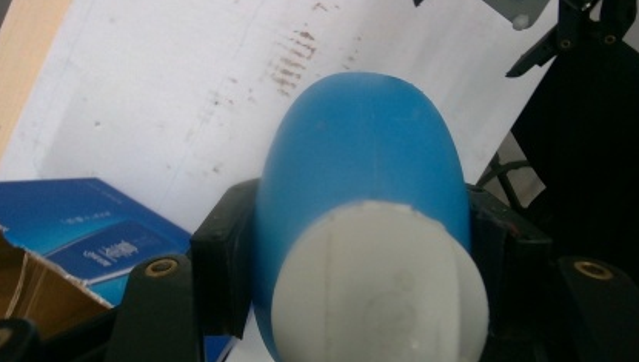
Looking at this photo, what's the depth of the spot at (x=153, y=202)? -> About 397 mm.
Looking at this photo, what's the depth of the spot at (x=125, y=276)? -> About 264 mm.
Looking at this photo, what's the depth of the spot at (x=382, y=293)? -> About 54 mm.
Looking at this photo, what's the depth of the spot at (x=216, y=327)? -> About 76 mm.
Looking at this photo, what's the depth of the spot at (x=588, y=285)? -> About 61 mm.
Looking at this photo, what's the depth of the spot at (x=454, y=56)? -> About 352 mm.
